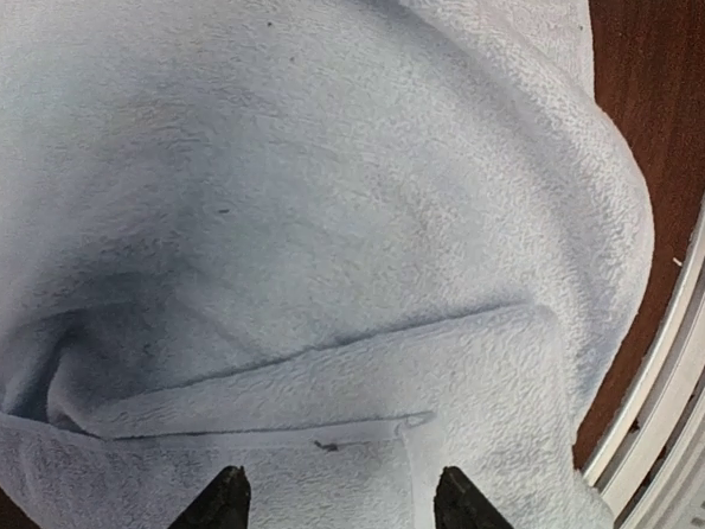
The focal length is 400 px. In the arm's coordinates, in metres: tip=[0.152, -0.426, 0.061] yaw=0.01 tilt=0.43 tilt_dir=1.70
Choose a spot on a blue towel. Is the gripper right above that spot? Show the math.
Blue towel: pixel (316, 237)
Going straight down, the gripper lands at: (346, 434)
Gap right in the picture ~ -0.011 m
Gap up in the picture ~ 0.068 m
Picture right, in the arm's axes = (cos(yaw), sin(yaw)) = (cos(0.01), sin(0.01)) = (1.000, 0.010)
Picture up, in the arm's axes = (-sin(yaw), cos(yaw)) = (-0.010, 1.000)
Move = gap right * picture right + gap up * picture up = -0.011 * (1.000, 0.010) + 0.068 * (-0.010, 1.000) = (-0.012, 0.068) m
New position = tip + move = (0.152, -0.426) + (-0.012, 0.068) = (0.140, -0.358) m
Distance to move = sqrt((-0.012)**2 + 0.068**2) = 0.069 m
Lined up (within 0.02 m)? 0.069 >= 0.02, so no
